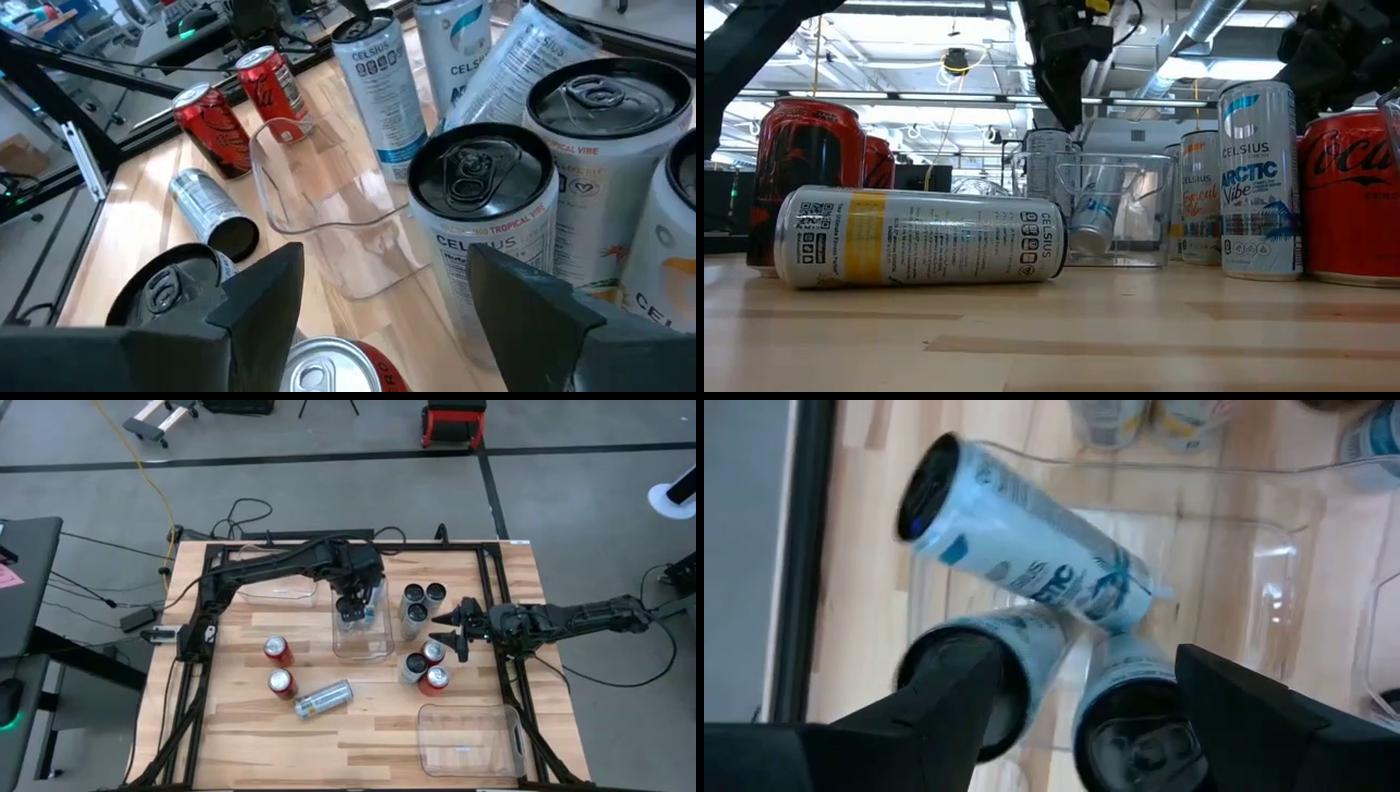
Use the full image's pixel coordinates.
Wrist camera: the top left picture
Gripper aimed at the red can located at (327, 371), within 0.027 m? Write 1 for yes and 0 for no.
0
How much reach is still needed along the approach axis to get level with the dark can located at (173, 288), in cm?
3.1
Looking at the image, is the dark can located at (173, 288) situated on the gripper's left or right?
left
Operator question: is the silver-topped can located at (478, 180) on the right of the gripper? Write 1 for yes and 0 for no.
1
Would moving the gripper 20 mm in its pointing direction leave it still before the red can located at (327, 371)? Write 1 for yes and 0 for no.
0
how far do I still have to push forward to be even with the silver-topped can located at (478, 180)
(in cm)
3.3
